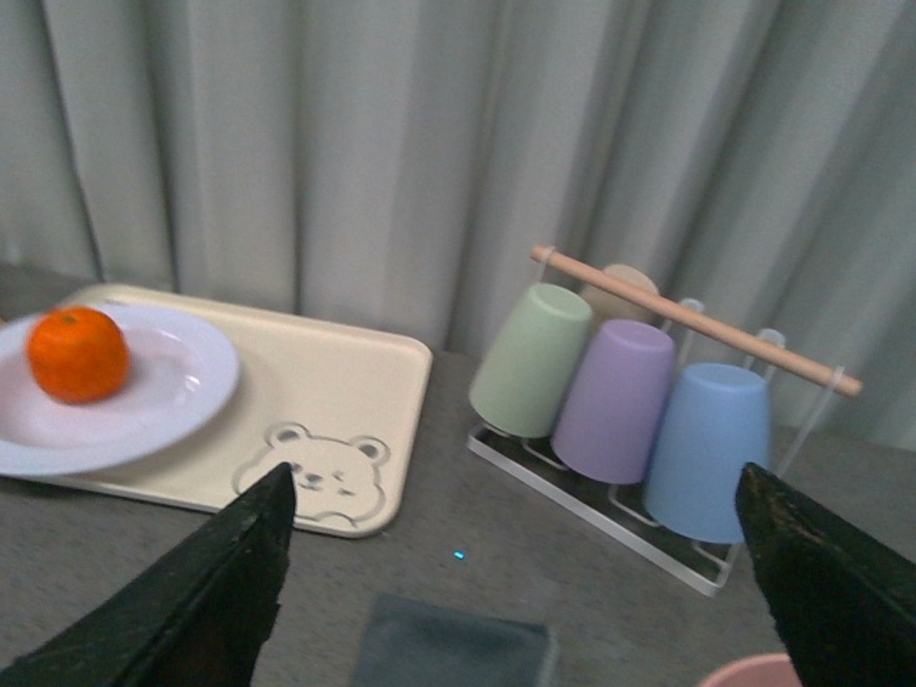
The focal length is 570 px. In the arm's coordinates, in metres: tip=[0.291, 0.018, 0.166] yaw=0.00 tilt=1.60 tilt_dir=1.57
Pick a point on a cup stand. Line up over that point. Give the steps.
Cup stand: pixel (608, 520)
Going straight down, the gripper lands: below the picture
Offset right in the picture: about 0.135 m
Offset up in the picture: about 0.259 m
Picture right, in the arm's axes = (cos(yaw), sin(yaw)) = (cos(0.00), sin(0.00)) = (1.000, 0.000)
Picture up, in the arm's axes = (-sin(yaw), cos(yaw)) = (0.000, 1.000)
Move = offset right * picture right + offset up * picture up = 0.135 * (1.000, 0.000) + 0.259 * (0.000, 1.000) = (0.135, 0.259) m
Target = tip + move = (0.291, 0.018) + (0.135, 0.259) = (0.426, 0.277) m
Distance to move = sqrt(0.135^2 + 0.259^2) = 0.292 m
Already lined up (within 0.02 m)? 0.292 >= 0.02, so no
